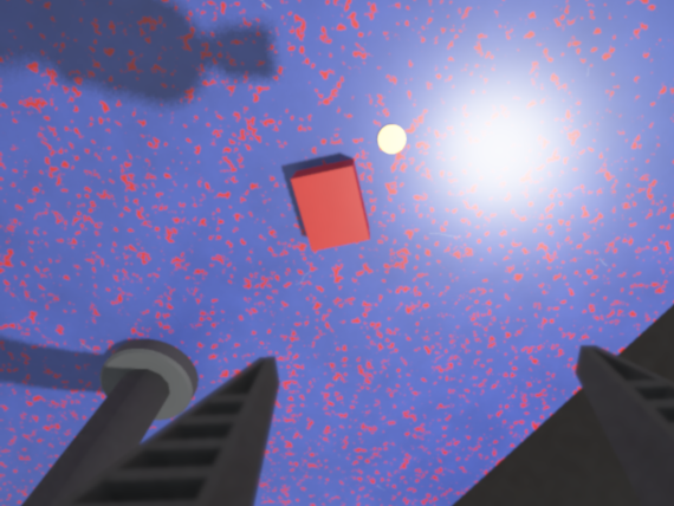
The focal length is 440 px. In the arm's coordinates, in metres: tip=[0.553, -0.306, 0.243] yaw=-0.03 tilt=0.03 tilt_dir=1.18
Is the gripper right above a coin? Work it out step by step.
Coin: pixel (391, 138)
Going straight down, the gripper lands at: (382, 149)
Offset right in the picture ≈ 0.008 m
Offset up in the picture ≈ 0.007 m
Picture right, in the arm's axes = (cos(yaw), sin(yaw)) = (cos(-0.03), sin(-0.03)) = (1.000, -0.030)
Picture up, in the arm's axes = (-sin(yaw), cos(yaw)) = (0.030, 1.000)
Move = offset right × picture right + offset up × picture up = 0.008 × (1.000, -0.030) + 0.007 × (0.030, 1.000) = (0.008, 0.007) m
Goal = tip + move = (0.553, -0.306) + (0.008, 0.007) = (0.561, -0.299) m
Distance to move = √(0.008² + 0.007²) = 0.011 m
Lined up (within 0.02 m)? 0.011 < 0.02, so yes
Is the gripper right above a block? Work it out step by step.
Block: pixel (331, 205)
Going straight down, the gripper lands at: (382, 149)
Offset right in the picture ≈ -0.043 m
Offset up in the picture ≈ -0.038 m
Picture right, in the arm's axes = (cos(yaw), sin(yaw)) = (cos(-0.03), sin(-0.03)) = (1.000, -0.030)
Picture up, in the arm's axes = (-sin(yaw), cos(yaw)) = (0.030, 1.000)
Move = offset right × picture right + offset up × picture up = -0.043 × (1.000, -0.030) + (-0.038) × (0.030, 1.000) = (-0.044, -0.037) m
Goal = tip + move = (0.553, -0.306) + (-0.044, -0.037) = (0.509, -0.343) m
Distance to move = √((-0.044)² + (-0.037)²) = 0.057 m
Lined up (within 0.02 m)? 0.057 ≥ 0.02, so no
